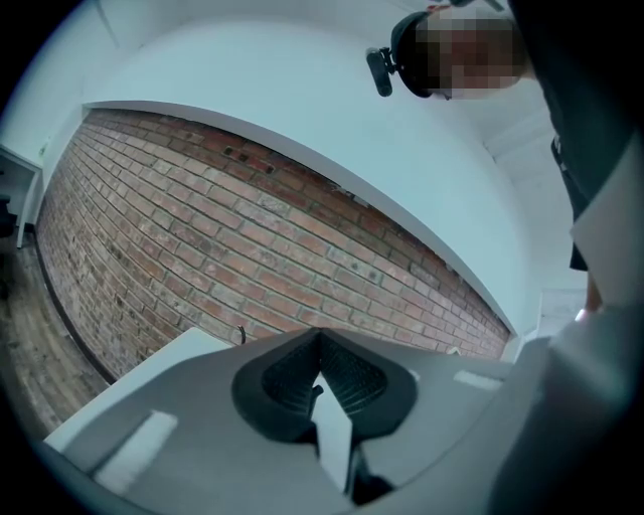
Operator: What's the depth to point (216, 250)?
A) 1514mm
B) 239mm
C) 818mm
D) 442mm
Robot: D) 442mm
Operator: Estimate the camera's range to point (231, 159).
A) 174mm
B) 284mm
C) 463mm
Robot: C) 463mm
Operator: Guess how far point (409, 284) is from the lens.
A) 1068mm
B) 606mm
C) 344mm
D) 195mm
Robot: B) 606mm
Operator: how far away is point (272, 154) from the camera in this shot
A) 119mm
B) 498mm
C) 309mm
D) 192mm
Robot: B) 498mm
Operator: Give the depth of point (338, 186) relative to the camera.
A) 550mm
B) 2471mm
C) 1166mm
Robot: A) 550mm
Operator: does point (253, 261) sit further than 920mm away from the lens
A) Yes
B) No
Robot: B) No
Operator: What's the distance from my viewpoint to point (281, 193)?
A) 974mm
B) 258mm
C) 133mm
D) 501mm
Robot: D) 501mm
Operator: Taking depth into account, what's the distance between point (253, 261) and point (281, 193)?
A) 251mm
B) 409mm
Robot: A) 251mm
